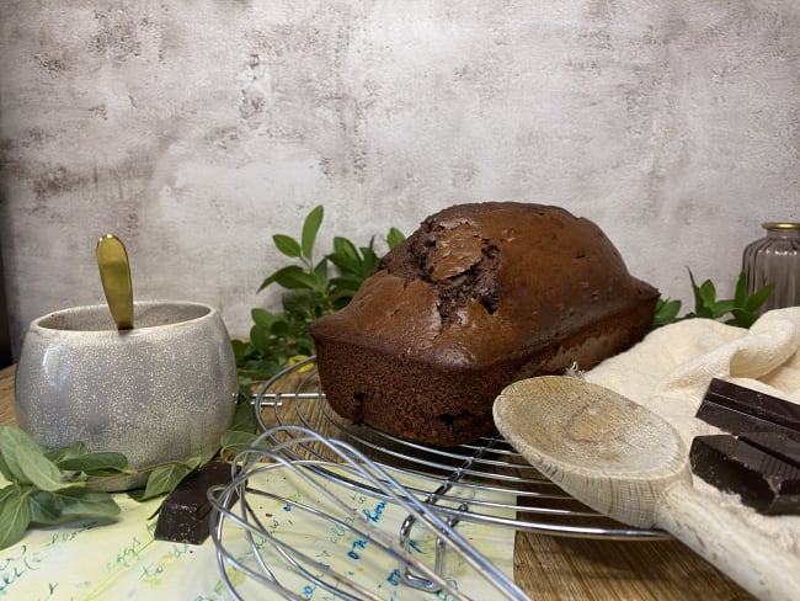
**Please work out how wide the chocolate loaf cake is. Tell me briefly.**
About 4.6 inches.

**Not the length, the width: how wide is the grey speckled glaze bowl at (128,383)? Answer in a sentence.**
My estimate is 4.0 inches.

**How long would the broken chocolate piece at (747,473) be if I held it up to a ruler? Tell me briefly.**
Looks like 1.8 inches.

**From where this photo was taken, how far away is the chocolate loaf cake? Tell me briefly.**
Estimated at 18.5 inches.

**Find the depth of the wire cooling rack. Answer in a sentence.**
The camera is 19.0 inches from the wire cooling rack.

